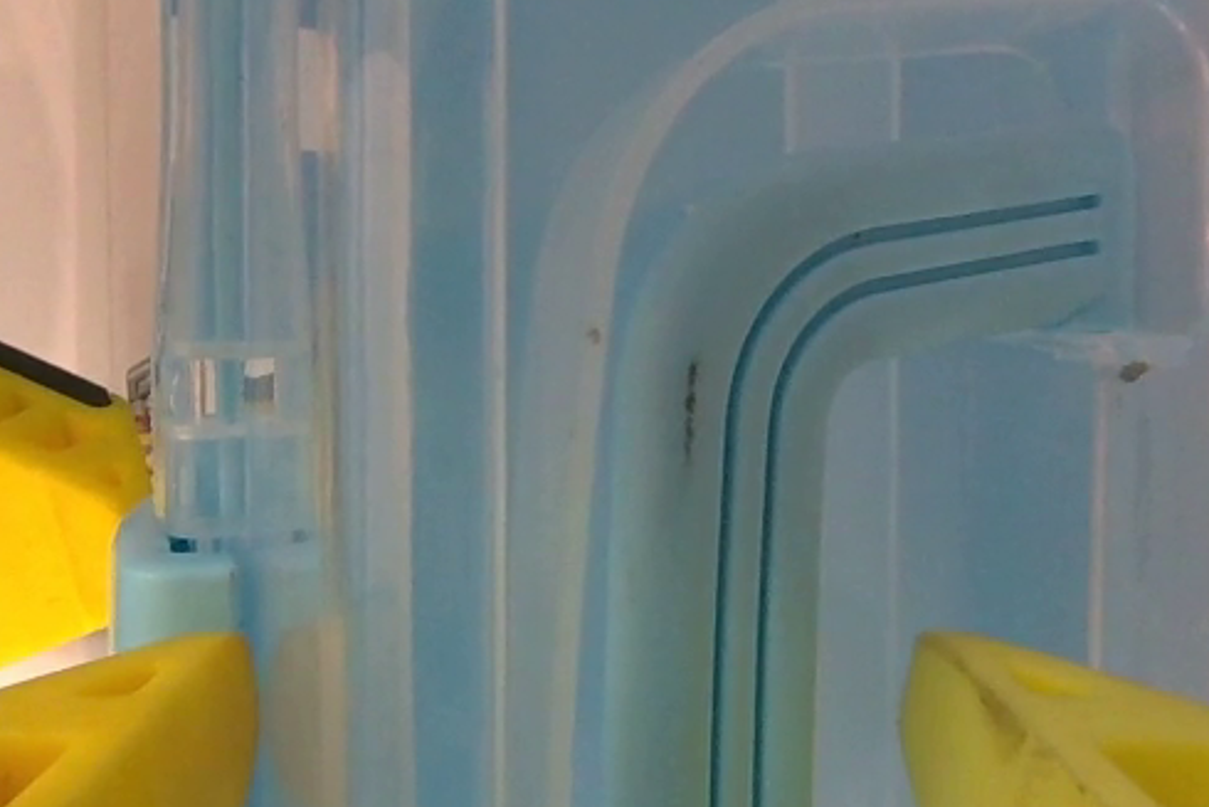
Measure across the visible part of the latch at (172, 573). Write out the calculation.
Physical span ≈ 1.2 cm
Opposite edges: (113, 579), (236, 567)
Apparent span = √((236 − 113)² + (579 − 567)²) = 124 px
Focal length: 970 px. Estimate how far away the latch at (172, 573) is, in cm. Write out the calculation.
Depth = focal length × physical span ÷ apparent span = 970 × 1.2 ÷ 124 = 9.4 cm
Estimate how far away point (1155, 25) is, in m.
0.176
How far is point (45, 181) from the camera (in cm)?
77.5
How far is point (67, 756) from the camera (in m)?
0.068
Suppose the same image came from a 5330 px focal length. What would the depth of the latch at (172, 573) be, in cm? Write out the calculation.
Depth = focal length × physical span ÷ apparent span = 5330 × 1.2 ÷ 124 = 51.6 cm
